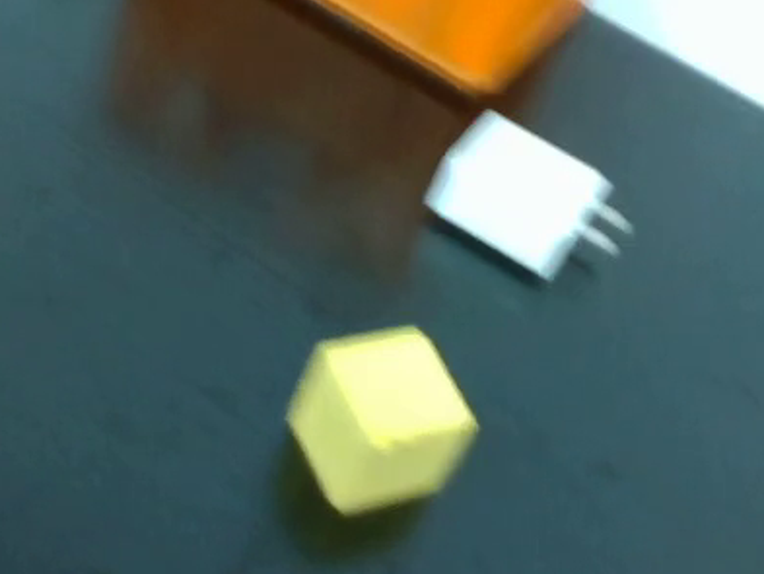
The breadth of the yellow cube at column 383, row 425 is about 4.9 centimetres.
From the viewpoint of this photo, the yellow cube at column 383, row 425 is 32.4 centimetres away.
